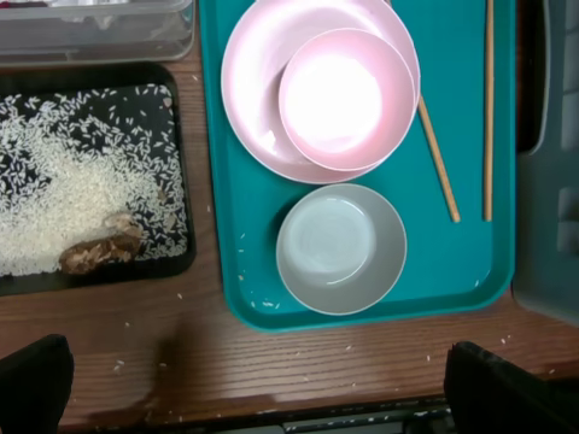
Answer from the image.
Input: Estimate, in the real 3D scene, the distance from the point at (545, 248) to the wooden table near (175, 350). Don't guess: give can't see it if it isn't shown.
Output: 15.0 in.
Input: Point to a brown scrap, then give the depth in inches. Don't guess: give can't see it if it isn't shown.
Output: (100, 251), 13.9 in
